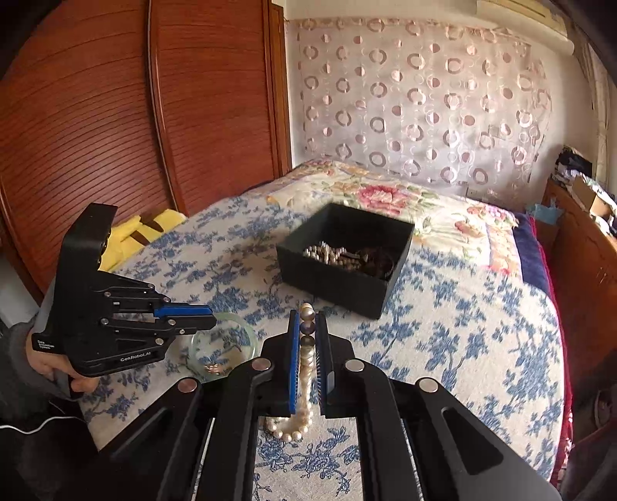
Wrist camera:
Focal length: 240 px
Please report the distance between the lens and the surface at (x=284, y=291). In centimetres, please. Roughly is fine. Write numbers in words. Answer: twenty-eight centimetres
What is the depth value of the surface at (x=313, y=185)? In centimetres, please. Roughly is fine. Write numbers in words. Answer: one hundred twenty-one centimetres
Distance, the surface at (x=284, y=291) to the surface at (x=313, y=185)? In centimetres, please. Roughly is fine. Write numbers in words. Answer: one hundred two centimetres
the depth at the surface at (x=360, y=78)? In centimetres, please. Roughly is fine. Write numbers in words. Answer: one hundred fifty-four centimetres
